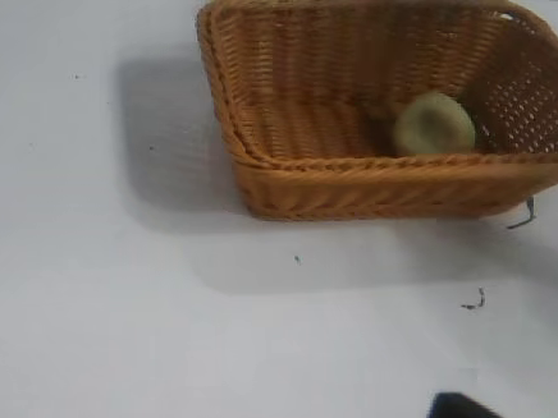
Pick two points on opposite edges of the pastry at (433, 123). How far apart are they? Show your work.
Real size ~ 5.3 cm
Endpoints: (394, 123), (472, 123)
Size in pixels = 472 - 394 = 78 px
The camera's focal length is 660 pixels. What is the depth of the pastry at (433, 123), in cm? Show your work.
Distance from the camera = focal length * real size / size in pixels = 660 * 5.3 / 78 = 44.8 cm
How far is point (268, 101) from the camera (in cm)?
50.8
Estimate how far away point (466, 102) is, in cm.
52.6
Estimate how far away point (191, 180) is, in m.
0.46
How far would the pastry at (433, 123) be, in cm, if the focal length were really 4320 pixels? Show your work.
Distance from the camera = focal length * real size / size in pixels = 4320 * 5.3 / 78 = 293.5 cm
